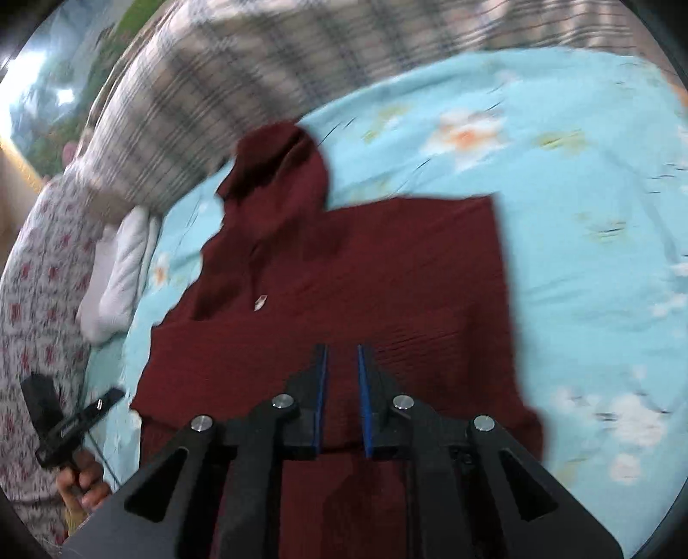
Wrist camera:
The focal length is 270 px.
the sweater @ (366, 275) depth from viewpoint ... 20.9 centimetres
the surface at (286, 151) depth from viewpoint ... 33.6 centimetres
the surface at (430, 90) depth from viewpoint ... 27.6 centimetres
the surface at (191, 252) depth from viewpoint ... 40.8 centimetres
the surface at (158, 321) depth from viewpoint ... 38.3 centimetres
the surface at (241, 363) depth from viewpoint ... 20.1 centimetres
